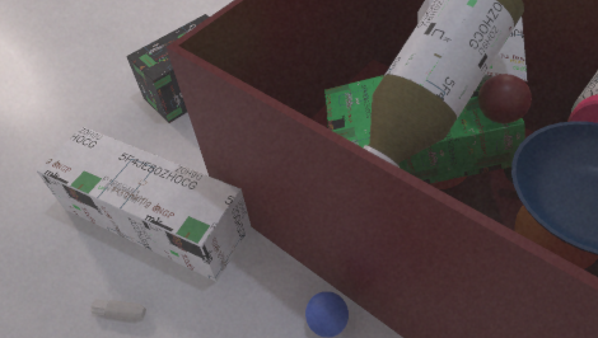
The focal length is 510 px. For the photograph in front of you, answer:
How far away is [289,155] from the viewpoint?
1.255 ft

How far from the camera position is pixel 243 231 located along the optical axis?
0.537 meters

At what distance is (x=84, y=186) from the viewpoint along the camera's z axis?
0.510 meters

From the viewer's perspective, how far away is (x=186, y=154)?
2.030 ft

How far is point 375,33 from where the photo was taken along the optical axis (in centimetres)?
65.7

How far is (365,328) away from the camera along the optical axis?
480 mm

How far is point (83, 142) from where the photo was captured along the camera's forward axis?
545 millimetres

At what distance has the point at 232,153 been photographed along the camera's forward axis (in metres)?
0.452
